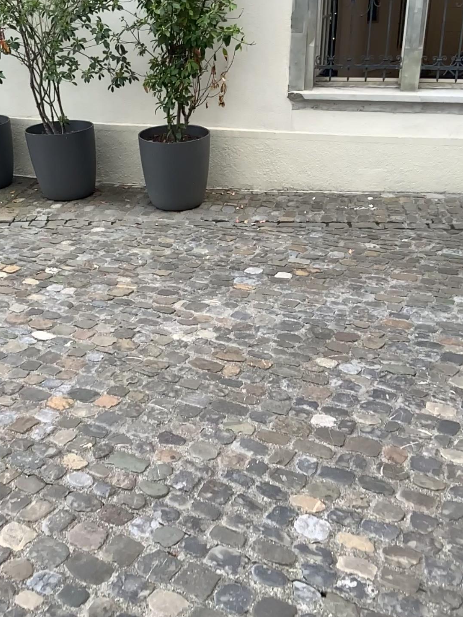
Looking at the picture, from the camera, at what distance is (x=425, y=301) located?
3493 millimetres

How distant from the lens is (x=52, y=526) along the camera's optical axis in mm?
2077

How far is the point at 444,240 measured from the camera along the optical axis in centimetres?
437

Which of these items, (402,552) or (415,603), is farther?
(402,552)

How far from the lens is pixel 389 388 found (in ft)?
9.06

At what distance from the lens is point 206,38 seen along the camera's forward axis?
14.8 ft

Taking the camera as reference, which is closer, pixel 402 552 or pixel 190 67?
pixel 402 552

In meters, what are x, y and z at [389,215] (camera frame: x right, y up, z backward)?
(1.14, 0.67, -4.95)

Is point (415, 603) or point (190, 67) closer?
point (415, 603)

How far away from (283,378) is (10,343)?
129cm

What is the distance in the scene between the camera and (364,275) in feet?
12.6

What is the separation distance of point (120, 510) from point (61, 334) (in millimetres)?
1304

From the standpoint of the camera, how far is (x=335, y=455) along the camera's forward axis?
93.3 inches

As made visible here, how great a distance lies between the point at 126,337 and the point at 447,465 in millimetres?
1555

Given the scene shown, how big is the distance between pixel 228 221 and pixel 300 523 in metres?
3.04

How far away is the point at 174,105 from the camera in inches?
192

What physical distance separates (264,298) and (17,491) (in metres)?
1.74

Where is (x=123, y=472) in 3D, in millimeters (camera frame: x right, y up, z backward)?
(-367, -553, -2312)

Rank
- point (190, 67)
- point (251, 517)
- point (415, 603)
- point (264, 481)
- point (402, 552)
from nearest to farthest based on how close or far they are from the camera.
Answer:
point (415, 603) < point (402, 552) < point (251, 517) < point (264, 481) < point (190, 67)

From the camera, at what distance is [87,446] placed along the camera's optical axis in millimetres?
2442

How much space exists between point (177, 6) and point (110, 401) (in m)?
2.97

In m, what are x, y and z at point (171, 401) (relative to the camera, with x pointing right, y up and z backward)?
(-0.24, -0.37, -2.70)

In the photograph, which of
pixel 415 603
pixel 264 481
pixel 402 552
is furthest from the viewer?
pixel 264 481
